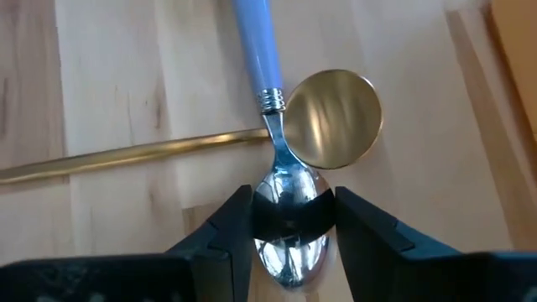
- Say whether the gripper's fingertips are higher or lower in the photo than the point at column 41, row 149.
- lower
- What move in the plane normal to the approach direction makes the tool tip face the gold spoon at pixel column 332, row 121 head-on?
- right by 13 mm / up by 29 mm
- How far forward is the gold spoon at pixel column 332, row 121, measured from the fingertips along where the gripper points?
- 10 mm
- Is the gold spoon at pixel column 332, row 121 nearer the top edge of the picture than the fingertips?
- yes
